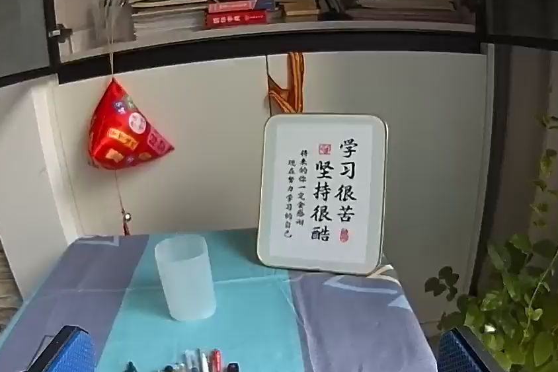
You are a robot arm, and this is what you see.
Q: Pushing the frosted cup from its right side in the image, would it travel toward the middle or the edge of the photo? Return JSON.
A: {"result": "the edge"}
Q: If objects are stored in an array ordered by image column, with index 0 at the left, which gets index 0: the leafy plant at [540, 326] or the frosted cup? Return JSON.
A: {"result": "the frosted cup"}
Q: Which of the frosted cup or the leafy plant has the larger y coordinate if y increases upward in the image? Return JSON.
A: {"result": "the frosted cup"}
